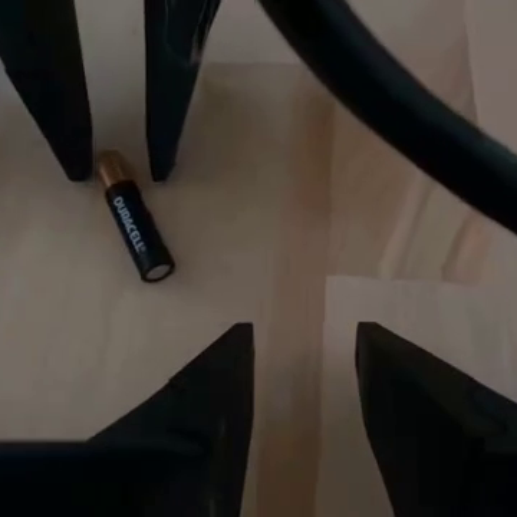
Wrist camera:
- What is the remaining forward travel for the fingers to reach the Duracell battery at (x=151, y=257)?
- around 2.4 centimeters
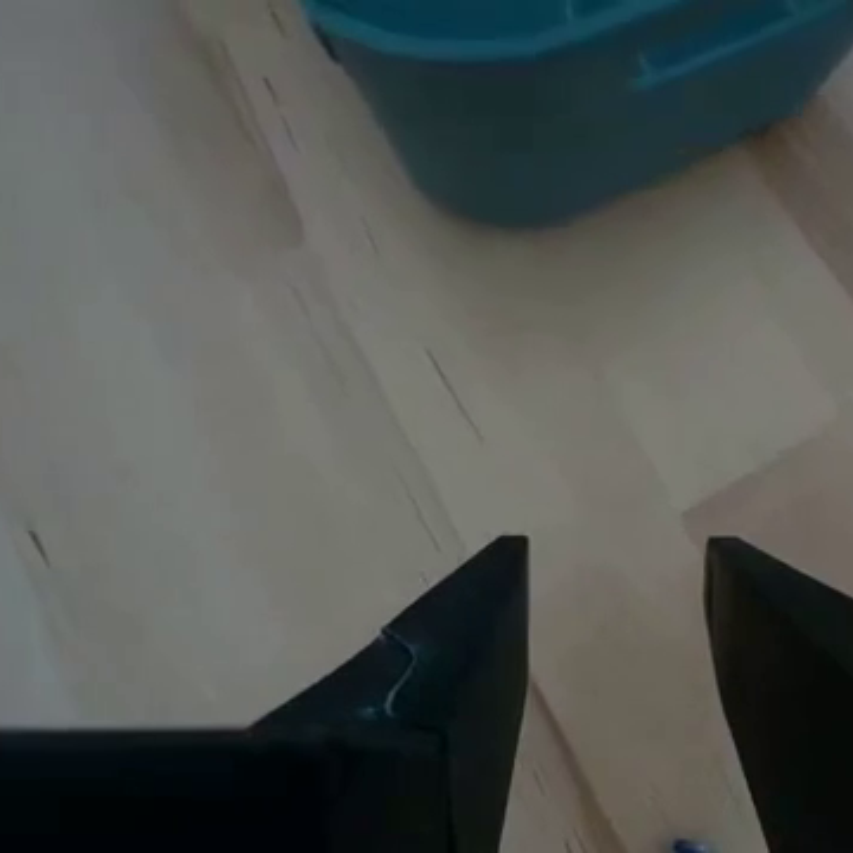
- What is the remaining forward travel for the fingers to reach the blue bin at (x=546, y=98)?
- around 4.6 centimeters
